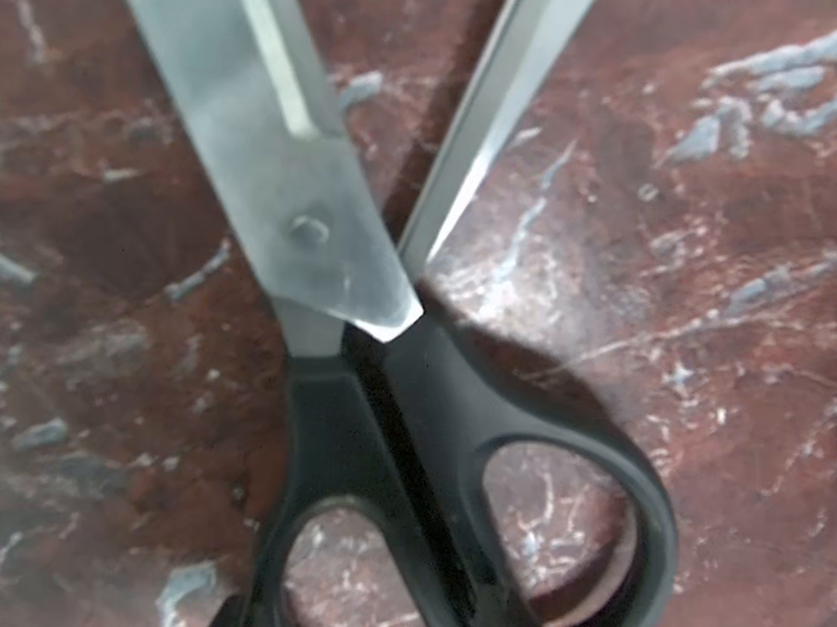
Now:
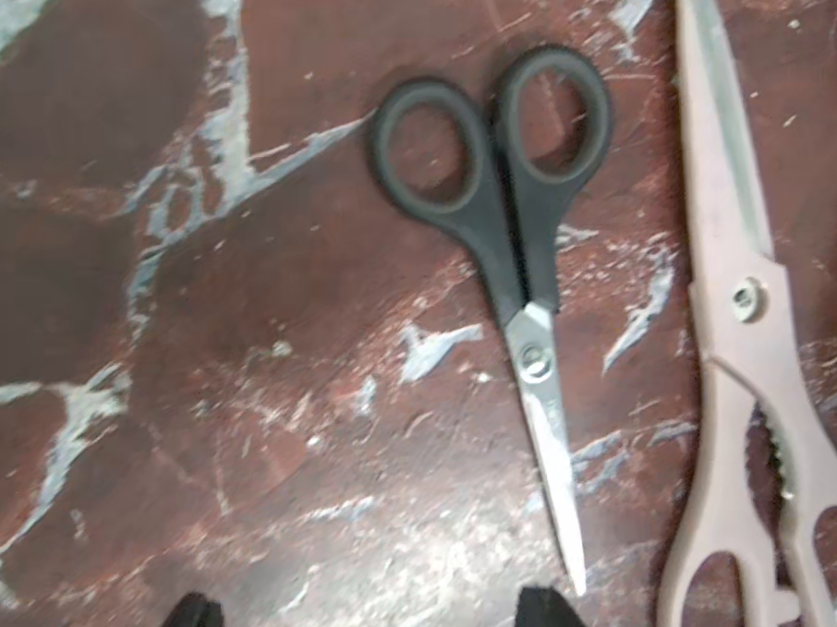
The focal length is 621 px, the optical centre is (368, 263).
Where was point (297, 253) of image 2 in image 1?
out of view
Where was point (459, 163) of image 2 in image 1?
out of view
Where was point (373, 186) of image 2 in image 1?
out of view
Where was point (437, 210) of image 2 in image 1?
out of view
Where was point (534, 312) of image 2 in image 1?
out of view
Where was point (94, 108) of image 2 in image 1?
out of view
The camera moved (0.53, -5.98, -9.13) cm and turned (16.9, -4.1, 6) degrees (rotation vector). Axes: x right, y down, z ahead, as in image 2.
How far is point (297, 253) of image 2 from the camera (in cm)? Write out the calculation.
In image 1: out of view, so can't triangulate
Estimated depth ≈ 16.7 cm
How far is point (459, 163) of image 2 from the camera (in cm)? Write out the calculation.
In image 1: out of view, so can't triangulate
Estimated depth ≈ 17.0 cm
